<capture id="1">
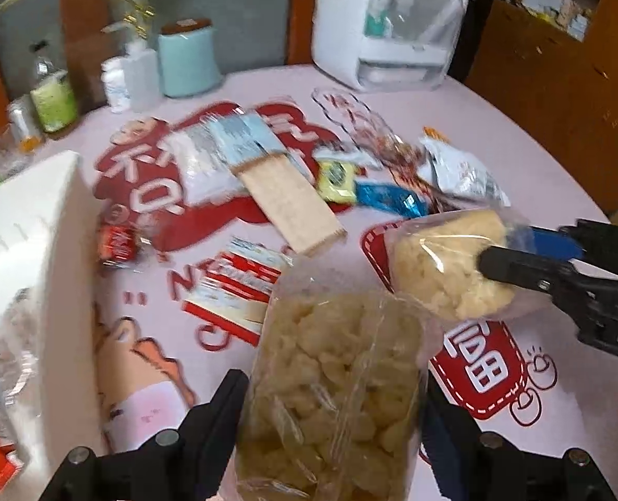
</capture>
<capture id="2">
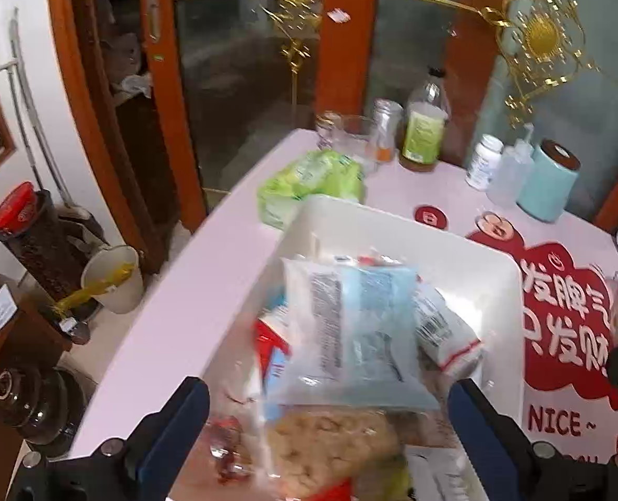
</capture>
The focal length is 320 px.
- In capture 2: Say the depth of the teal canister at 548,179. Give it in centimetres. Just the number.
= 43.9
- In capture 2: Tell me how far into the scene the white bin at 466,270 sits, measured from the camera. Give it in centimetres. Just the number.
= 33.0
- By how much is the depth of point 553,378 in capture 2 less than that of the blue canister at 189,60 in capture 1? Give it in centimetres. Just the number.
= 15.4
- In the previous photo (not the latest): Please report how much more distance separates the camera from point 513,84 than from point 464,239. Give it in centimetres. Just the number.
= 135.9
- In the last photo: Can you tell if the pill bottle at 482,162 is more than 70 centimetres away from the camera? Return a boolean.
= false
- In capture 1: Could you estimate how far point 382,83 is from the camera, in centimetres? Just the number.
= 53.0
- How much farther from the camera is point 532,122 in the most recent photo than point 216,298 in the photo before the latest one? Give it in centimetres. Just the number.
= 24.5
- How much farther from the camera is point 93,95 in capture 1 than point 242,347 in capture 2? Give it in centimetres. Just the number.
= 22.2
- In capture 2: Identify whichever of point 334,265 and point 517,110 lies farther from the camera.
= point 517,110
